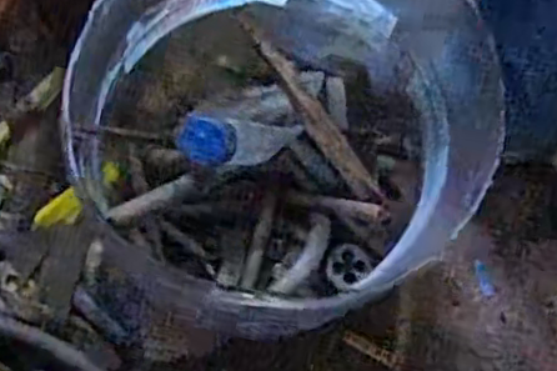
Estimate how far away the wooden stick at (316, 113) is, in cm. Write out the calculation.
Edge pixels: (240, 14), (372, 199)
True size ≈ 16.7 cm
Size in pixels = √((372 − 240)² + (199 − 14)²) = 227 px
Focal length ≈ 780 px
Depth = focal length × true size / size in pixels = 780 × 16.7 / 227 = 57.4 cm
